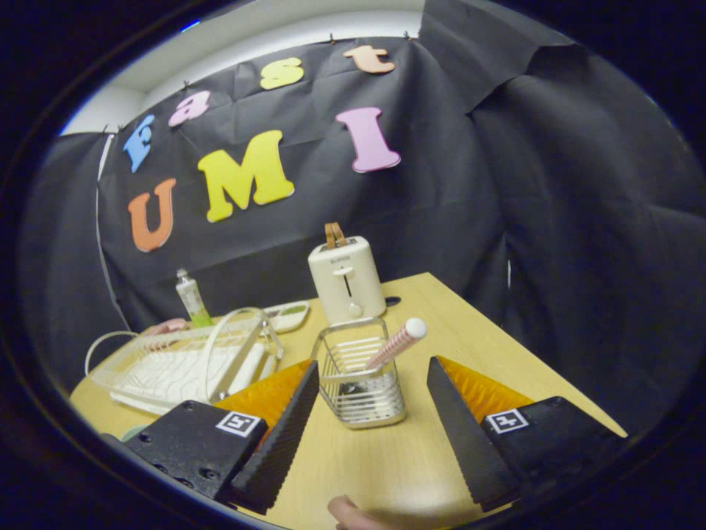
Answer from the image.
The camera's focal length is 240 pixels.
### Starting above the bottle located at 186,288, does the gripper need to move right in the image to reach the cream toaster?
yes

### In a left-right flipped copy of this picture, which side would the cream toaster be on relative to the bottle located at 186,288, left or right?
left

